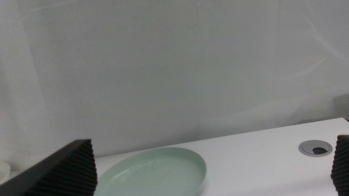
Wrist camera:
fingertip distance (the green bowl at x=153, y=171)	425mm
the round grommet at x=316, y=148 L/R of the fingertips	Right
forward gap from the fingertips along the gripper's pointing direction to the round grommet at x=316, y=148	342mm
